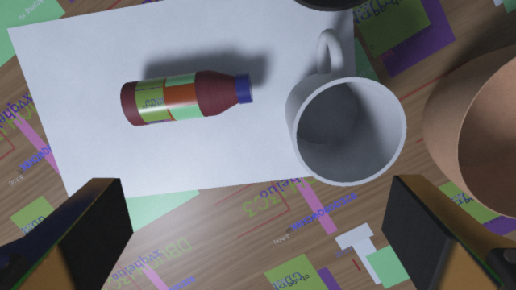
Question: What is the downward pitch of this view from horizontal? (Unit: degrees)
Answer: 74

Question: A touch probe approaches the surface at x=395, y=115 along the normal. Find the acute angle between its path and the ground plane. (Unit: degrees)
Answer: 0

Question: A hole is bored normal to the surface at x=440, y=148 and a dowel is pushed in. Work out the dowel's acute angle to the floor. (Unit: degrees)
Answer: 5

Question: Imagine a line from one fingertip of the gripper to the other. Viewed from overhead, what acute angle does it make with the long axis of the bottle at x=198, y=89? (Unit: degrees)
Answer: 8

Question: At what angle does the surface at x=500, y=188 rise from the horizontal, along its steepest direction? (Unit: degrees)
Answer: 78

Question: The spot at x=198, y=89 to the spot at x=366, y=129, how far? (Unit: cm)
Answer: 16.2

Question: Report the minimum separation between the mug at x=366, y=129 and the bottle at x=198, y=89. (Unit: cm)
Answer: 3.5

